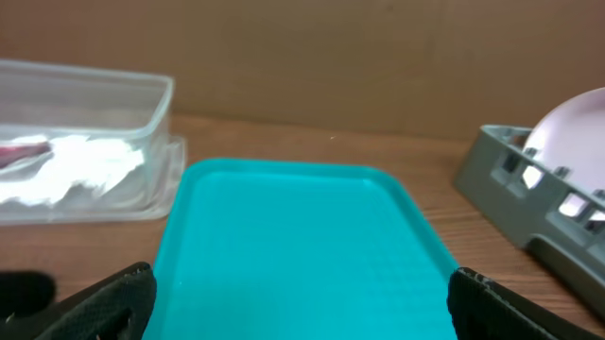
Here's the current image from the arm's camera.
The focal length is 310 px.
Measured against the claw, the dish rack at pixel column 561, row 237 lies right.
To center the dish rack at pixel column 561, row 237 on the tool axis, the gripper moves 300 mm right and 153 mm down.
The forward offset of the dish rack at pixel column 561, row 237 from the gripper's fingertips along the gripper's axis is 213 mm.
